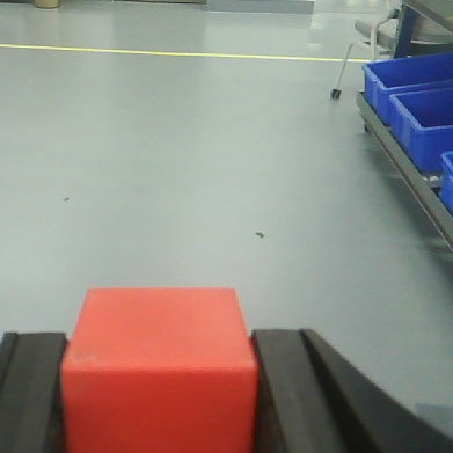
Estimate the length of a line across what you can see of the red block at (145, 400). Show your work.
Real size ≈ 3.2 cm
Edge pixels: (63, 400), (255, 400)
Apparent size = 255 − 63 = 192 px
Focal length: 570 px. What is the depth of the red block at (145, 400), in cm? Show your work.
Depth = focal length × real size / apparent size = 570 × 3.2 / 192 = 9.5 cm
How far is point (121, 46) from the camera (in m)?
3.88
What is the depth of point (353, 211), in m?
2.05
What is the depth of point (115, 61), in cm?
359.7
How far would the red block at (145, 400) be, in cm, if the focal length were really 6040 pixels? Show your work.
Depth = focal length × real size / apparent size = 6040 × 3.2 / 192 = 100.7 cm
